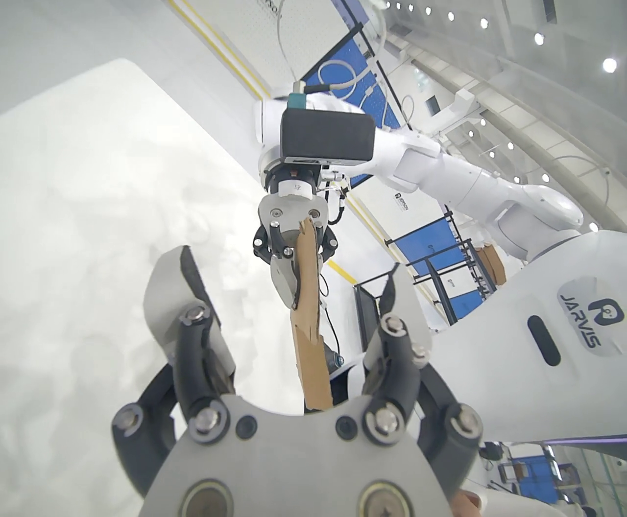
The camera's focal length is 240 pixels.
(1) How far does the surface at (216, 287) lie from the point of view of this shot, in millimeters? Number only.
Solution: 406
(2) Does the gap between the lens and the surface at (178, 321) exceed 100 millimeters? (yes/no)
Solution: No.
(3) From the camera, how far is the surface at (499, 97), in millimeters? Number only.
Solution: 4040
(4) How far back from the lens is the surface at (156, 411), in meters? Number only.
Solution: 0.072
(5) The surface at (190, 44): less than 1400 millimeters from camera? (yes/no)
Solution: No.
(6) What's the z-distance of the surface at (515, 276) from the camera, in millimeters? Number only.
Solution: 372
